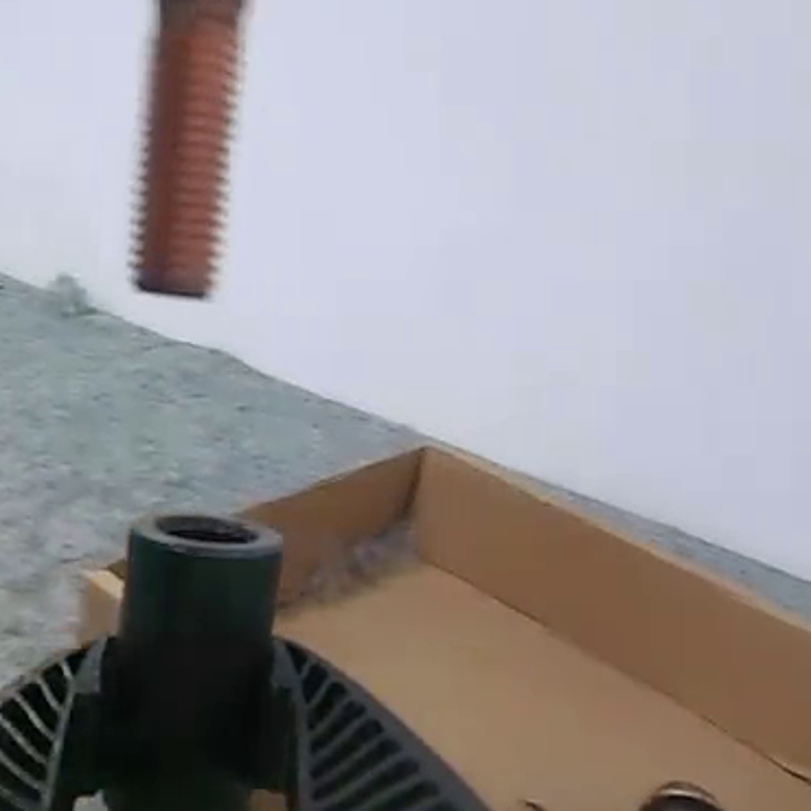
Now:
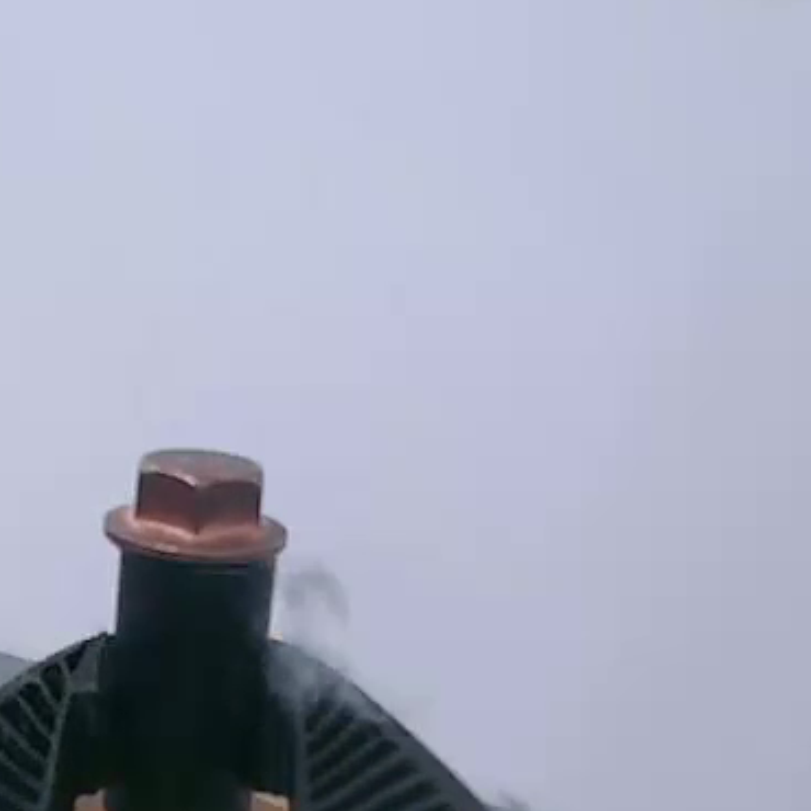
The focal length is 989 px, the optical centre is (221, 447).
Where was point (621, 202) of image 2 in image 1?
out of view
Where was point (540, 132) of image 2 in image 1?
out of view
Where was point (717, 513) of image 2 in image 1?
out of view
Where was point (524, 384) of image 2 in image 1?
out of view
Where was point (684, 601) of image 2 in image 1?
out of view
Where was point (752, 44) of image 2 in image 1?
out of view
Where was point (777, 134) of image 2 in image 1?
out of view
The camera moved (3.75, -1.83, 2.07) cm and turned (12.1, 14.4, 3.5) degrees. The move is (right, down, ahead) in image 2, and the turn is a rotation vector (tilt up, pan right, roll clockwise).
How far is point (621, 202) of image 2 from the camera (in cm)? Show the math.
Match in image 1: out of view, so can't triangulate
Estimated depth: about 41.1 cm
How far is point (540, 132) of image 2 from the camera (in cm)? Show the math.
Match in image 1: out of view, so can't triangulate
Estimated depth: about 41.7 cm
